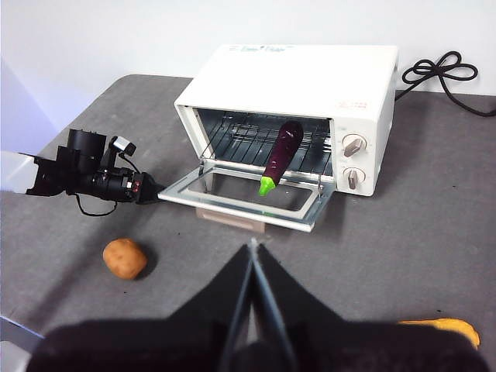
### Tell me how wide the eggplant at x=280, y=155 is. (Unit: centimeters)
4 centimeters

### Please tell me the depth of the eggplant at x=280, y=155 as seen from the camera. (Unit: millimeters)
608 millimeters

